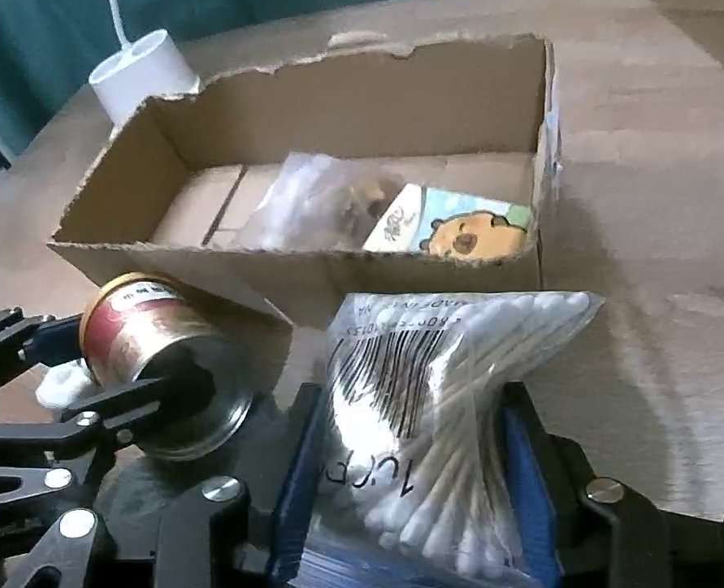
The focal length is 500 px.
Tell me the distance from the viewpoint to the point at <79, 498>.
That's 10.5 cm.

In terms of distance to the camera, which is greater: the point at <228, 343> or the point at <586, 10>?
I'd go with the point at <586, 10>.

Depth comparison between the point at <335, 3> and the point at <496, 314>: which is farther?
The point at <335, 3>.

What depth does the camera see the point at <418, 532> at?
It's 9.4 cm away.

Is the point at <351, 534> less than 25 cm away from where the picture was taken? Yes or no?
Yes

